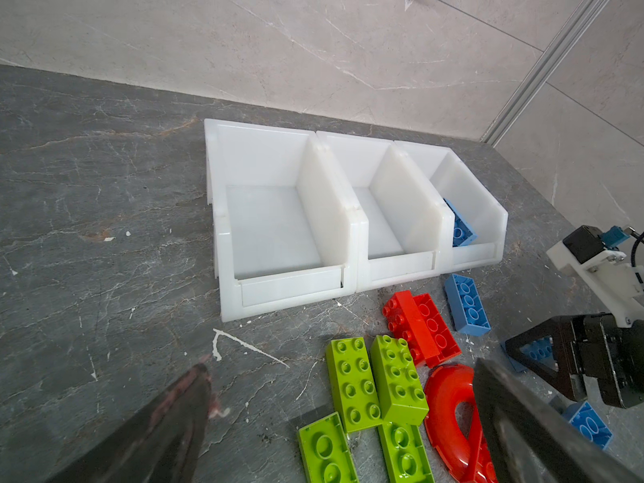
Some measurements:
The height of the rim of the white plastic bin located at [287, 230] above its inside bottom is 7.7 cm.
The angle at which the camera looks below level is 47 deg.
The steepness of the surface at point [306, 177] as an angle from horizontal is 88 deg.
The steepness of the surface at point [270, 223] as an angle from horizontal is 3 deg.
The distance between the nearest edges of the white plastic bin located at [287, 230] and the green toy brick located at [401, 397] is 4.4 cm.
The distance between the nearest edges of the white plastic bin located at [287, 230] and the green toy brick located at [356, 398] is 3.4 cm.
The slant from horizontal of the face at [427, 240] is 89 deg.
